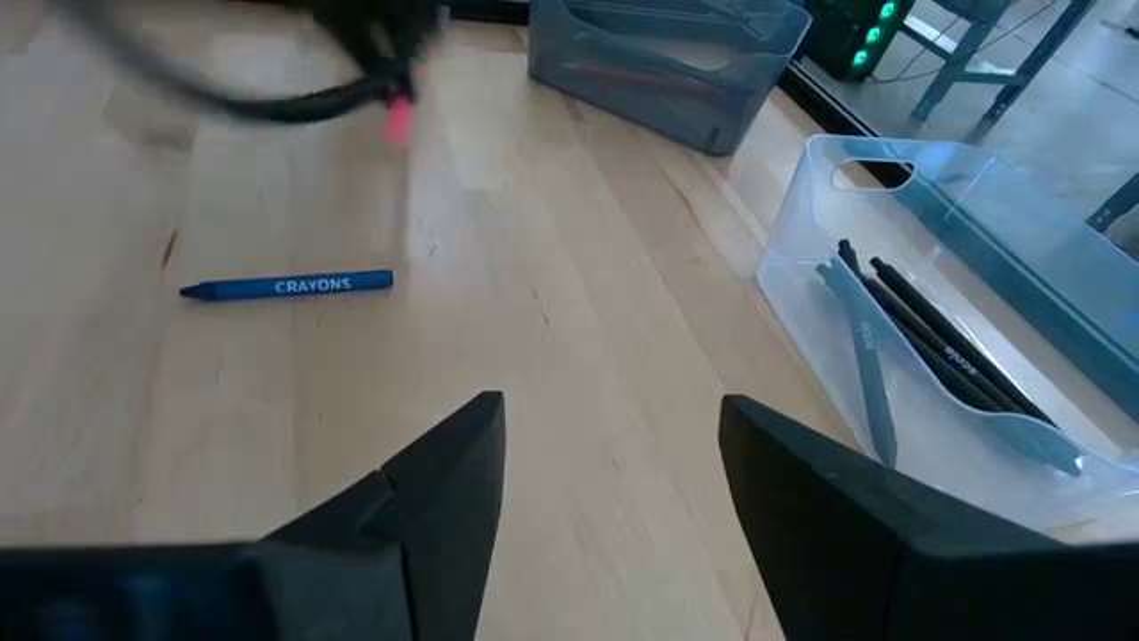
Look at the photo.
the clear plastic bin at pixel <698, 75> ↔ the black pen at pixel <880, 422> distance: 10.6 in
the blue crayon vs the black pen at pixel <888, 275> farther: the black pen
